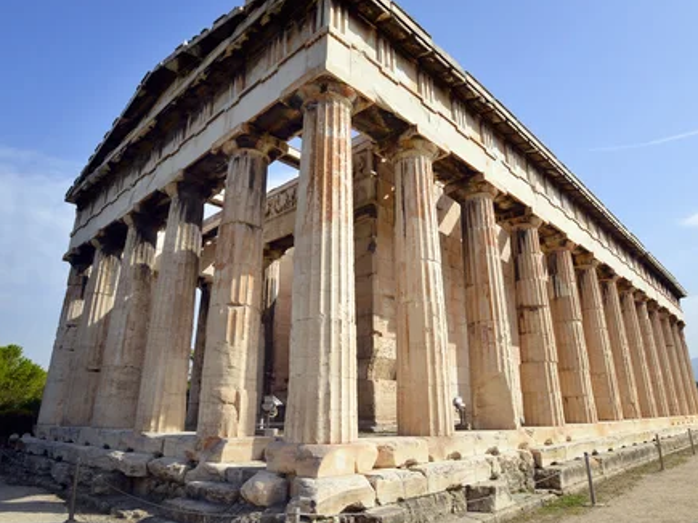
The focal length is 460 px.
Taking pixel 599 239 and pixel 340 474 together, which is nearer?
pixel 340 474

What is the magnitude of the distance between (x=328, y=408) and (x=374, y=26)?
291 inches

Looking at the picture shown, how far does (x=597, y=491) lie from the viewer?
9.63m

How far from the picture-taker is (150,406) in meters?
10.1

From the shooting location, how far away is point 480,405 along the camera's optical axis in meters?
10.3

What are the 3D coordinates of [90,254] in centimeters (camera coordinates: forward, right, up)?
(1767, -967, 27)

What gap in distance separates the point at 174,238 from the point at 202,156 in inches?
82.4

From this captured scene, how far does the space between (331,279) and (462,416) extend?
718 cm

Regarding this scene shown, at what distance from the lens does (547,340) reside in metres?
12.4

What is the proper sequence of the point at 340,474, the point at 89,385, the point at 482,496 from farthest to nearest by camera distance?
the point at 89,385 > the point at 482,496 > the point at 340,474

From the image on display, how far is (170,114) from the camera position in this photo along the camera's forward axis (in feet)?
41.4

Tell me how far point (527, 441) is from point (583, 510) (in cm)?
196

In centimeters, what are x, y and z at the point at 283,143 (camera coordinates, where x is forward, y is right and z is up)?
(1015, -142, 258)

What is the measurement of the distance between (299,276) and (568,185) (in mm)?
12289

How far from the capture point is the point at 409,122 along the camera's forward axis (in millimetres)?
9472

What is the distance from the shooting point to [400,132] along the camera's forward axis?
9759 millimetres

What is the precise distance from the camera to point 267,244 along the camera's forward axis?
1549cm

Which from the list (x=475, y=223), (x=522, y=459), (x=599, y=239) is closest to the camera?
(x=522, y=459)

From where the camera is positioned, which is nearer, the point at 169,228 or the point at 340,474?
the point at 340,474

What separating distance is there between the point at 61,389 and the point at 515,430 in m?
14.2

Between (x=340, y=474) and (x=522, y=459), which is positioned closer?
(x=340, y=474)

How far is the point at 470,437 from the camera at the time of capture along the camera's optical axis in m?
8.45

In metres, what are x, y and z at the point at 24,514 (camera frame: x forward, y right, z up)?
(8.23, -5.64, -4.40)
